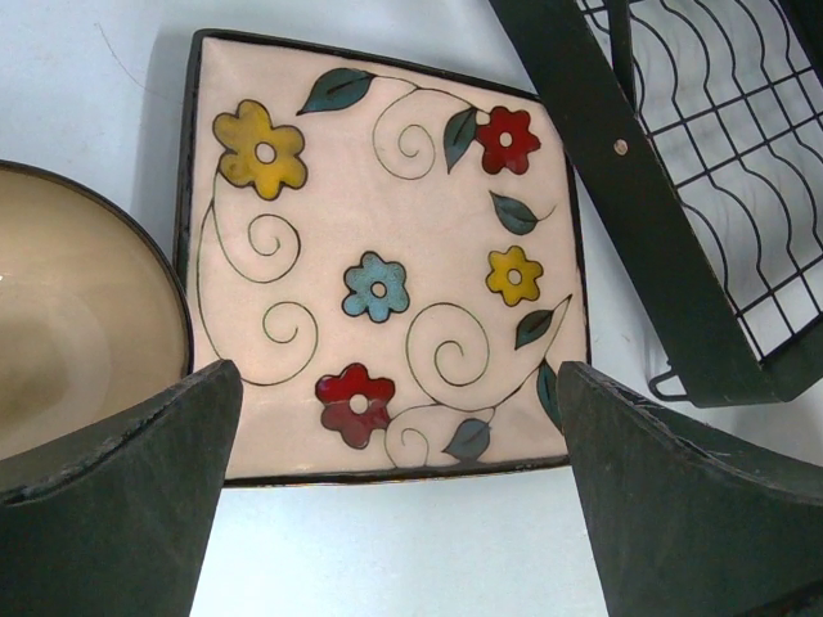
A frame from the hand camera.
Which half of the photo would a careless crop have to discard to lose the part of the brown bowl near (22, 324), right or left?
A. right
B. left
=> B
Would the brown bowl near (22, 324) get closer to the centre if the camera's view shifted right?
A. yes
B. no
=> B
